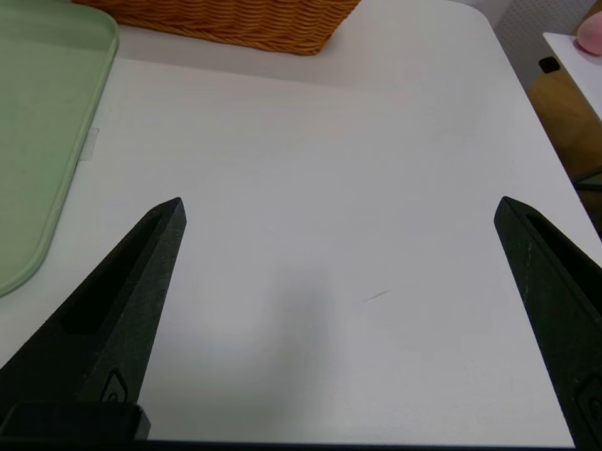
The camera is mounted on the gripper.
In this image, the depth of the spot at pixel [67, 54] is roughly 12.7 inches.
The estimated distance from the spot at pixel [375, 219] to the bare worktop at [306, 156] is 2.9 inches.
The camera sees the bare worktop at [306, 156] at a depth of 12.5 inches.
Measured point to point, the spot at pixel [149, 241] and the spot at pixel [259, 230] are 6.5 inches apart.
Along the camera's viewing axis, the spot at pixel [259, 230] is 10.6 inches out.
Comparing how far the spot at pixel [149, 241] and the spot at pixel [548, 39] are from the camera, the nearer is the spot at pixel [149, 241].
